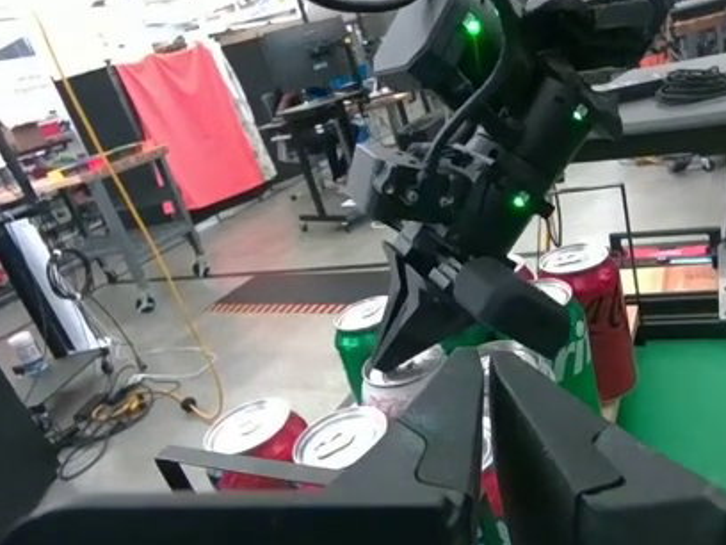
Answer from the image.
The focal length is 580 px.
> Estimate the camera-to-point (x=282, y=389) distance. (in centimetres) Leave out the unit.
250.6
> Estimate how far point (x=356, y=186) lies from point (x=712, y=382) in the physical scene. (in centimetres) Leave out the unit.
38.9
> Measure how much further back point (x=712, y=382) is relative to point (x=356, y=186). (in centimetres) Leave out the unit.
15.8
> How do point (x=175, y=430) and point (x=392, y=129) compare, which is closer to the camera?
point (x=175, y=430)
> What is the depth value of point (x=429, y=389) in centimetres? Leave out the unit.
8.5
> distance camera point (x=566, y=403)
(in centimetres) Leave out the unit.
7.7
